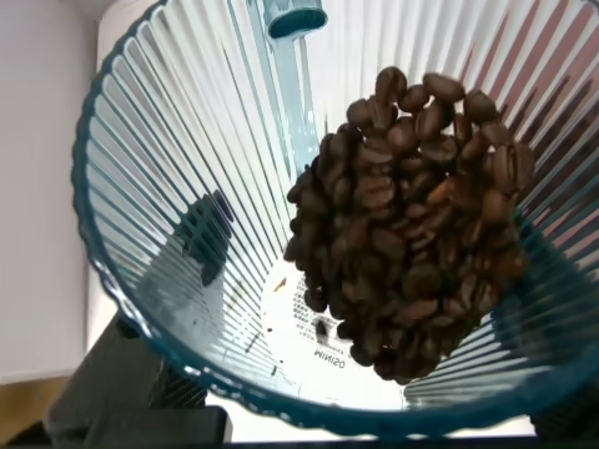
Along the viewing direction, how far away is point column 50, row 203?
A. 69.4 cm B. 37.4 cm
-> B. 37.4 cm
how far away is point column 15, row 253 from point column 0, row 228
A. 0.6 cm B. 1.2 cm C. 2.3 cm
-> C. 2.3 cm
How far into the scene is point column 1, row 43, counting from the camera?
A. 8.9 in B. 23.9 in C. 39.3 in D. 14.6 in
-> D. 14.6 in
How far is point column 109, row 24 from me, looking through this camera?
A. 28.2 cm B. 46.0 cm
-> B. 46.0 cm
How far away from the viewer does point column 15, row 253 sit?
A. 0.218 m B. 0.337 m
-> B. 0.337 m
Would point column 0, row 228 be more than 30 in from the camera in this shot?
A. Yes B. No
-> B. No
